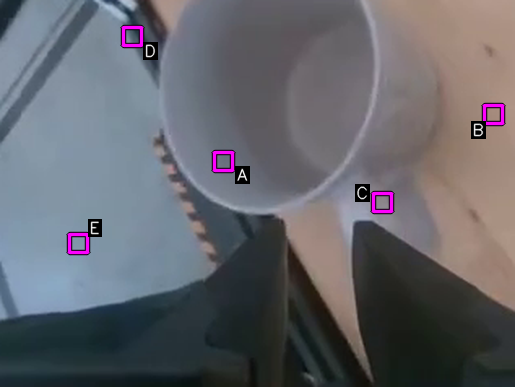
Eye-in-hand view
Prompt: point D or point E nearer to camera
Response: point D

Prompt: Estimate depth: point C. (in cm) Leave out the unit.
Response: 27.5

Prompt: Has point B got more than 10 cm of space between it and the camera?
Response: Yes

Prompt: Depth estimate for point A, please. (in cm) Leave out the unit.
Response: 23.9

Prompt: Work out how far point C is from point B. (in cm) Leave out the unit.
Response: 7.0

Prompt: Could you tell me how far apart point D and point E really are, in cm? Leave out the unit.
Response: 150.6

